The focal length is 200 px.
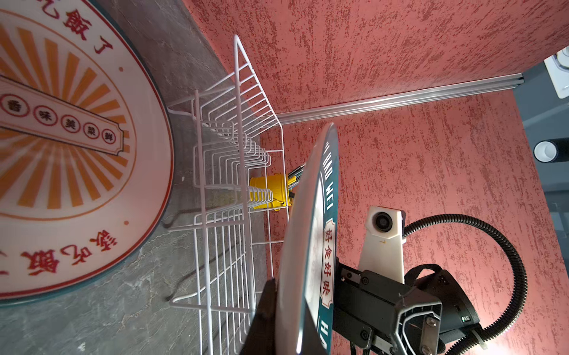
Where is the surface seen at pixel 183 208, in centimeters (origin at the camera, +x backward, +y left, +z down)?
(-28.6, 14.1, 4.3)

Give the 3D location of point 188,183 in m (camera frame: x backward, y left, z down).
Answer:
(-0.304, 0.142, 0.010)

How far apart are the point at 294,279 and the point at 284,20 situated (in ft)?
1.567

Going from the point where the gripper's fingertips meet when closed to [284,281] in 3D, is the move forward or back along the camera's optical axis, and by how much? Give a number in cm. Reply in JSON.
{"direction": "back", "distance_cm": 2.4}

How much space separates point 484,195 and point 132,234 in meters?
0.964

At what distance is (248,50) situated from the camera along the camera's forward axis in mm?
480

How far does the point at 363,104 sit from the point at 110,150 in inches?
31.17

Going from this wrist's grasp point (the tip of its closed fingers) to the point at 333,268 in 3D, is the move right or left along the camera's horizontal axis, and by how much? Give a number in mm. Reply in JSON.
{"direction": "right", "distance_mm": 54}

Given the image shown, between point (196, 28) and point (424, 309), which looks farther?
point (196, 28)

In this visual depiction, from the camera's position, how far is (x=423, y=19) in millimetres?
431

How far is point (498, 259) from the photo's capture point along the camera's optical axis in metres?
0.647

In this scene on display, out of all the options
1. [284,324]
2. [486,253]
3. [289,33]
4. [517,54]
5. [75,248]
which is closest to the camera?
[284,324]

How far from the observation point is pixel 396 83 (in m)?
0.674

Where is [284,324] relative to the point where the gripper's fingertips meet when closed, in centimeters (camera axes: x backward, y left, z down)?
(3.0, -0.1, -0.7)

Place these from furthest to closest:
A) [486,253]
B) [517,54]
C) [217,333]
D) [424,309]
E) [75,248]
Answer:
[486,253], [517,54], [217,333], [424,309], [75,248]

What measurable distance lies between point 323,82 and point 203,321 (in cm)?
63.4

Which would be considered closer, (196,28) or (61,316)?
(61,316)

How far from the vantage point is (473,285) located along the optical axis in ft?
2.124

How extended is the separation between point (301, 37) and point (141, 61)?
36.6cm

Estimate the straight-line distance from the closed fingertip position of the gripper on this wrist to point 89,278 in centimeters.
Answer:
13.4

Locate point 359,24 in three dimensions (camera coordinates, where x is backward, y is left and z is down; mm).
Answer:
(-432, -167, -308)

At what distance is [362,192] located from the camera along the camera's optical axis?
2.447 feet

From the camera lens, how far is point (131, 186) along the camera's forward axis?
0.194 metres

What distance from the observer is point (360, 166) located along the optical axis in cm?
76.2

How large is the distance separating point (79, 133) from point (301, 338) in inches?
8.05

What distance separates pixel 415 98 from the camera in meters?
0.747

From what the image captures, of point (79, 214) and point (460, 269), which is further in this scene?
point (460, 269)
